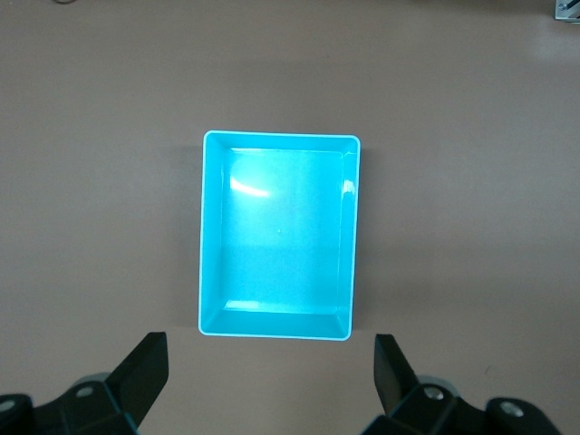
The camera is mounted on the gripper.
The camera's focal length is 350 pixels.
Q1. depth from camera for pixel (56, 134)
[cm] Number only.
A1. 63.7

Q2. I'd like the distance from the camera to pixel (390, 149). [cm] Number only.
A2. 64.0

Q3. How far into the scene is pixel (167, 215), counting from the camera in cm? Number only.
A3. 64.4

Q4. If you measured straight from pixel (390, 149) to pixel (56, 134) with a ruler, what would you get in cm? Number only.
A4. 61.0

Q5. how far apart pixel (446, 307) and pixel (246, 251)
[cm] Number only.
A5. 38.7

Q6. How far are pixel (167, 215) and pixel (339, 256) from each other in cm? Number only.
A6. 32.5

